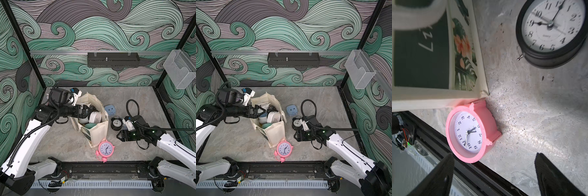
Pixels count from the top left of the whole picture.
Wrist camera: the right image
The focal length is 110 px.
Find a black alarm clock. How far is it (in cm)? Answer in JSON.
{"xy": [551, 28], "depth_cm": 13.9}
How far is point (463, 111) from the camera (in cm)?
21.4
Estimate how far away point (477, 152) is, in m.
0.215
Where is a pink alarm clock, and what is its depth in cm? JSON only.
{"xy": [468, 135], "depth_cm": 22.8}
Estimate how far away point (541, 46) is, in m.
0.145
